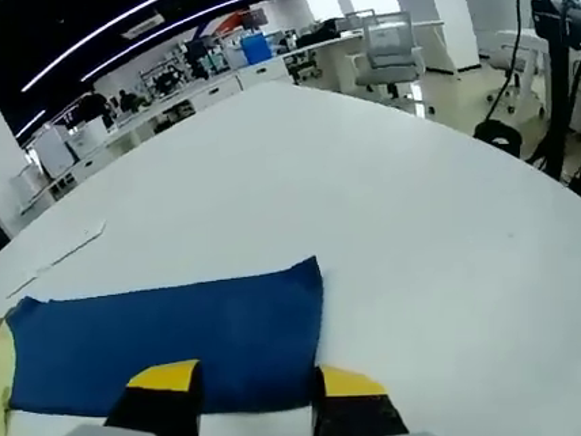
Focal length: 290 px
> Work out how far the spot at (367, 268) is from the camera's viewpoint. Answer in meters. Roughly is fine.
0.16 meters
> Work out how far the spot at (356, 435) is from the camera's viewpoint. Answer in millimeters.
59 millimeters
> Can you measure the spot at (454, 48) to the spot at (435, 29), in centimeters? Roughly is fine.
41 centimeters
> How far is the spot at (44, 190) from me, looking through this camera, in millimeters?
1779 millimeters
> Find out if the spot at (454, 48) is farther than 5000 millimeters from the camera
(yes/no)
no
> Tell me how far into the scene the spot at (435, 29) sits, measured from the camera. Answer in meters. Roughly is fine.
2.48 meters
